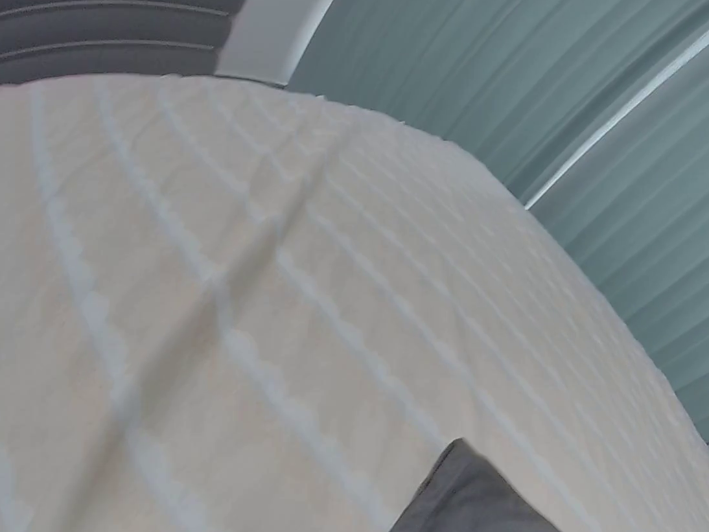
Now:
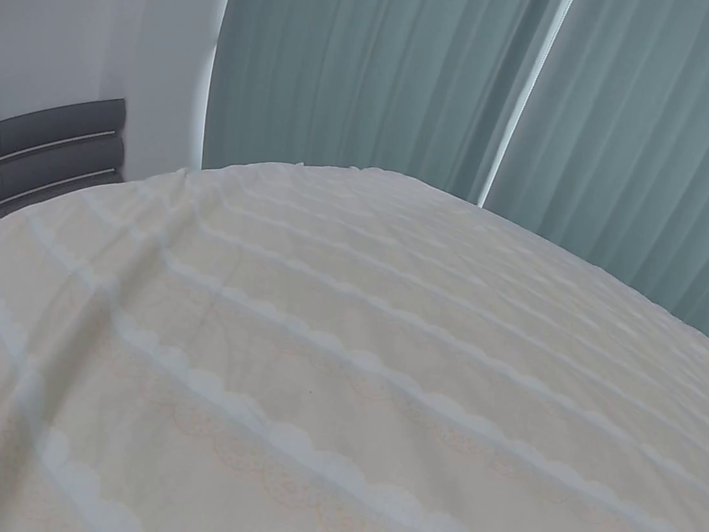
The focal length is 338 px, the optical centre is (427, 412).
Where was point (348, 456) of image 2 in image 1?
[430, 325]
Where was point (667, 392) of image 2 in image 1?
[609, 390]
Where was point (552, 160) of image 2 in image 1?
[601, 194]
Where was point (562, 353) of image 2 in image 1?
[546, 333]
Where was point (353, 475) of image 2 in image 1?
[432, 333]
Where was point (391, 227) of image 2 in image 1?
[461, 208]
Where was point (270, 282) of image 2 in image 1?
[391, 221]
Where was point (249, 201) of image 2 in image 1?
[369, 149]
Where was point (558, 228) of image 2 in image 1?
[583, 252]
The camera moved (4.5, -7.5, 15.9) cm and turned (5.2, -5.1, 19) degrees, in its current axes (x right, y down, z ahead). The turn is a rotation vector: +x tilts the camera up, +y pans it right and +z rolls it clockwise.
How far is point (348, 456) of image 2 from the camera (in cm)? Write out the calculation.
Match in image 1: (430, 325)
Lens distortion: small
Corrected for the turn = (430, 325) rotated by (-5.2, 5.1, -19) degrees = (436, 355)
Disparity in y = 355 − 456 = -101 px
Pixels from centre = 355 − 412 = -57 px
Depth = (focal length × move down − pixels from centre × move ahead) ÷ disparity = (338 × (-7.5) − (-57) × 15.9) ÷ (-101) = (-2535 − (-906.3)) ÷ (-101) = -1628.7 ÷ (-101) = 16.1 cm
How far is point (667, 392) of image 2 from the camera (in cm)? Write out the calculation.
Match in image 1: (609, 390)
Lens distortion: too large to triangulate
Depth ≈ 36.1 cm
